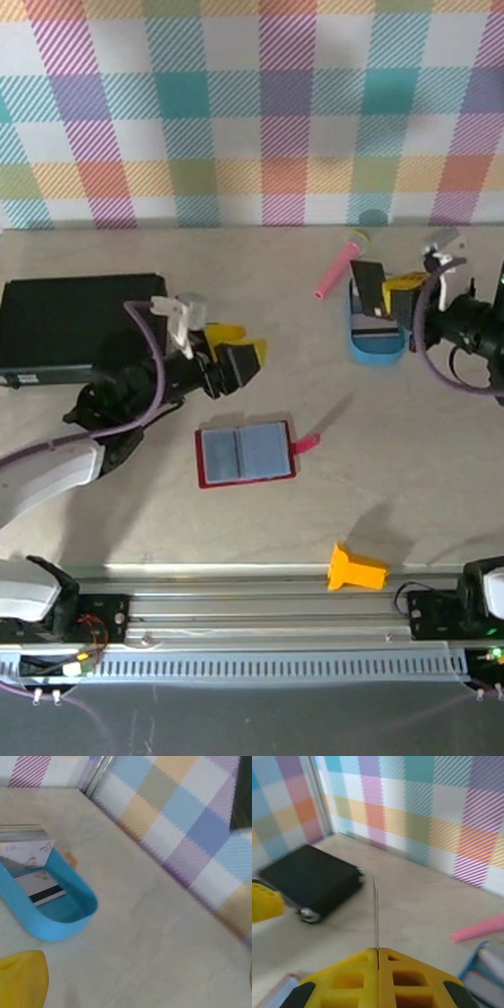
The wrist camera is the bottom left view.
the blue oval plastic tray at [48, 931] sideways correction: left: 118 mm
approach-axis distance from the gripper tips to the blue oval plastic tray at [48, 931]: 223 mm
